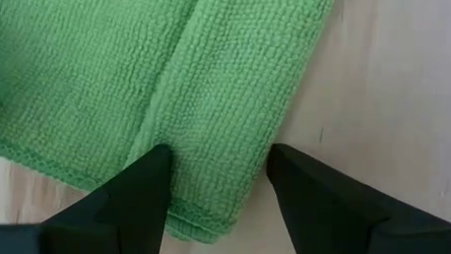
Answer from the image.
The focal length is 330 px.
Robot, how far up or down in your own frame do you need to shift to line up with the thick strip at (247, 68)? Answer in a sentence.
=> On the wrist cam picture, the thick strip is away from where the fingers aim, vertically, by 3.1 cm up.
